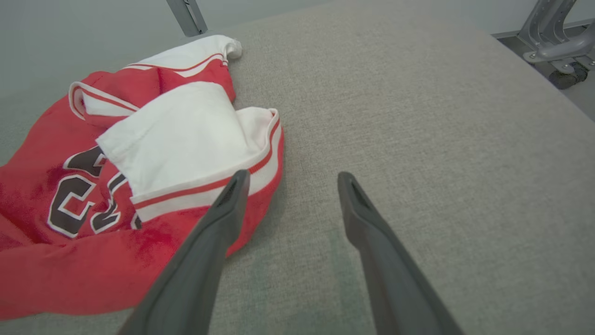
[request] distance camera the spot at (274,204)
[reply] 6.3 in
[request] Say how far the spot at (324,185) is from the spot at (298,106).
[reply] 3.2 in
[request] Let me know the depth of the spot at (298,106).
[reply] 8.1 in
